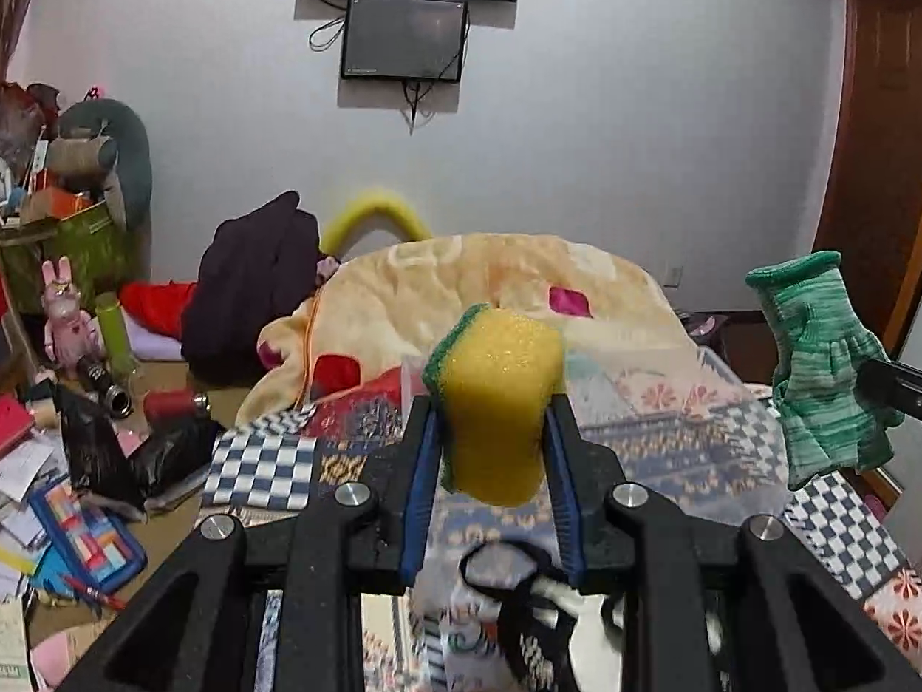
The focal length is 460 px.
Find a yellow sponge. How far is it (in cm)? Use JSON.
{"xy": [494, 372], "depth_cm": 10.6}
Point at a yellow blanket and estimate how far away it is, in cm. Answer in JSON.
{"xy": [388, 305], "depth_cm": 79.6}
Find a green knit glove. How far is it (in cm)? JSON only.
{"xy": [823, 341], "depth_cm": 16.5}
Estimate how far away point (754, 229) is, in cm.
194.4
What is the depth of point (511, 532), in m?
0.267
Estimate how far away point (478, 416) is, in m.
0.107
